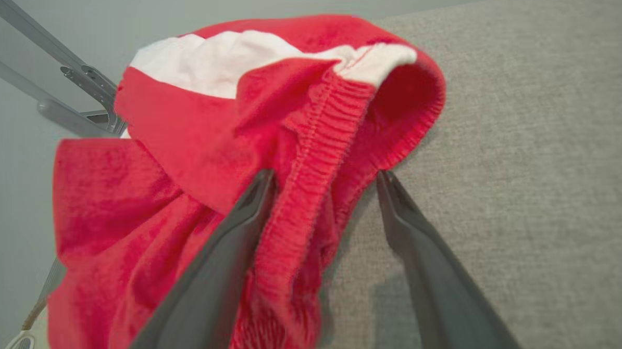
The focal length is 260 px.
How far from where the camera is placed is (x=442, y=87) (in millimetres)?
89

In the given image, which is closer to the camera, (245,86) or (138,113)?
(245,86)

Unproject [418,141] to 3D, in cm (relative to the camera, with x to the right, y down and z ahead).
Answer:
(4.4, -1.4, 10.2)

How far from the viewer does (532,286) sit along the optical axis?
3.09 inches

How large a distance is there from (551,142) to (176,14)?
590 mm

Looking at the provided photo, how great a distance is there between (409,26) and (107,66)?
0.732m

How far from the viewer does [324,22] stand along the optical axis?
0.105 m

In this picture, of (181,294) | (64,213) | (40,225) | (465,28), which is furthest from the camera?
(40,225)

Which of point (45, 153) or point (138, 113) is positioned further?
point (45, 153)

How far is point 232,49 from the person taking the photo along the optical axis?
4.89 inches

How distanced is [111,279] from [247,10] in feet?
1.596

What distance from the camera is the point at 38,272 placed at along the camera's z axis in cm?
50.3

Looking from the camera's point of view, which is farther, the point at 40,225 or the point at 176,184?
the point at 40,225

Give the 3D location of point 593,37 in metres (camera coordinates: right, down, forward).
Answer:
(0.142, -0.069, 0.113)

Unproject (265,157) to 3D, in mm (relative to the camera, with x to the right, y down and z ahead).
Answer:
(-17, -6, 94)

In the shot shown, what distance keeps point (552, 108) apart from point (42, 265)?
2.643 ft

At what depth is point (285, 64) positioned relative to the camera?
0.089 meters

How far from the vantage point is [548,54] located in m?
0.116

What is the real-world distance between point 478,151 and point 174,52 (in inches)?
7.07

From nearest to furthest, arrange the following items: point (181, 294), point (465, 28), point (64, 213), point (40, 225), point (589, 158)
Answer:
point (181, 294) → point (589, 158) → point (64, 213) → point (465, 28) → point (40, 225)

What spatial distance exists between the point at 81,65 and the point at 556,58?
826 mm

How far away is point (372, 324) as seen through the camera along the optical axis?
89mm

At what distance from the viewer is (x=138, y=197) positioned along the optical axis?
0.399 ft
